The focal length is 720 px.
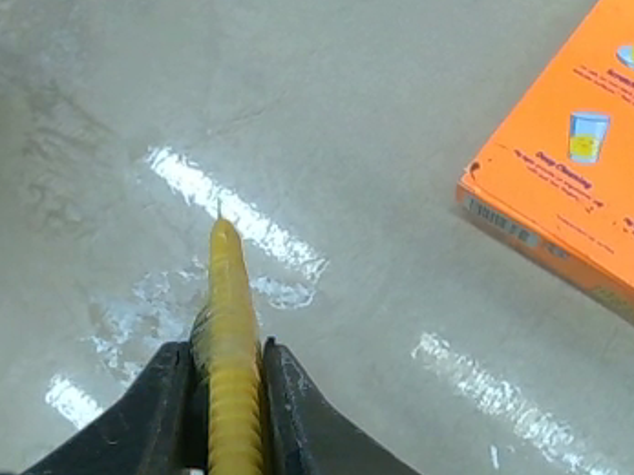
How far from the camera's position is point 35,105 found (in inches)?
15.48

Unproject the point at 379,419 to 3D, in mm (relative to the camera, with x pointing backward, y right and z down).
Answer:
(-323, 27, 81)

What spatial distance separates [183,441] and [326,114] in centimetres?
27.4

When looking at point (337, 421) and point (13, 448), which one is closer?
point (337, 421)

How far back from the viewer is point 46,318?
14.23 inches

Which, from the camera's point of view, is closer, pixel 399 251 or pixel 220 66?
pixel 399 251

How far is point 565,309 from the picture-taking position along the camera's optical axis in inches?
12.70

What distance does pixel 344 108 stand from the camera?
0.36 m

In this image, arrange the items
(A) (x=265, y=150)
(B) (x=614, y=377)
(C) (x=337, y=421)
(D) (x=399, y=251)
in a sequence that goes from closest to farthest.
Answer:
(C) (x=337, y=421), (B) (x=614, y=377), (D) (x=399, y=251), (A) (x=265, y=150)

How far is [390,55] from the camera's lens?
364mm

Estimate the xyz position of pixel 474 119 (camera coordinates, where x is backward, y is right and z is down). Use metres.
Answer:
(-0.349, 0.072, -0.055)

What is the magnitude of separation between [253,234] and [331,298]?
0.05 metres

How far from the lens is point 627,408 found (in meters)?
0.31

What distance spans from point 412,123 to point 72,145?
180mm

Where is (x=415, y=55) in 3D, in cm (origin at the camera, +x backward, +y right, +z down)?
(-36.2, 4.7, -8.8)

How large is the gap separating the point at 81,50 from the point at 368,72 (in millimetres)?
162

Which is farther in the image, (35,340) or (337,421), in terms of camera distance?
(35,340)

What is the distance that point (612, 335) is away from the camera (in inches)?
12.48

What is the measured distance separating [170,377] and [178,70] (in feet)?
0.96

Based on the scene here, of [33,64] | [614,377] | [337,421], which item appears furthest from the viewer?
[33,64]

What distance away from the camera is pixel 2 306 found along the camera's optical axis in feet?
1.21

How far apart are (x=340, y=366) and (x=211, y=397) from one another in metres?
0.22

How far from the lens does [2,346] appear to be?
362 mm
